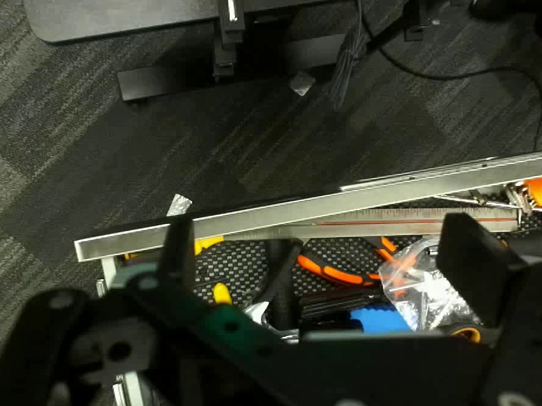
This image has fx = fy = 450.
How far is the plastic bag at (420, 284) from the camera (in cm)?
56.6
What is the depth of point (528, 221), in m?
0.57
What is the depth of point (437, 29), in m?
1.50
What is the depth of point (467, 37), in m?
1.51
